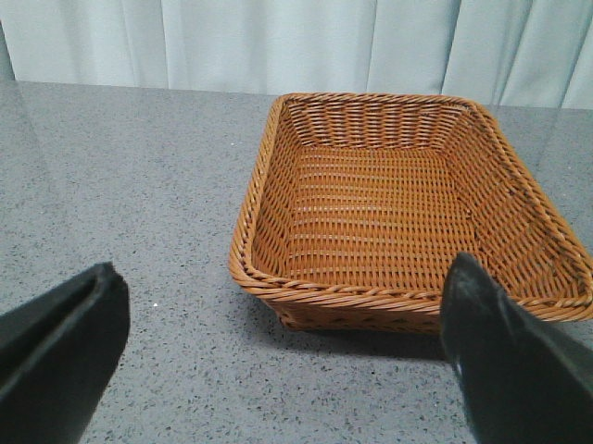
Operator: Who's farther from the camera here, the spot at (400, 386) or the spot at (388, 210)?
A. the spot at (400, 386)
B. the spot at (388, 210)
Robot: B
Operator: The spot at (8, 84) and the spot at (512, 154): distance?
A. 55.2 inches
B. 29.6 inches
Robot: B
Operator: So how far away from us is the spot at (533, 51) in this picture?
A. 15.8 inches
B. 26.4 inches
Robot: B
Operator: Is the spot at (411, 92) nearer the camera than the spot at (261, 215), or is it the reverse?
A. the spot at (261, 215)
B. the spot at (411, 92)
Robot: A
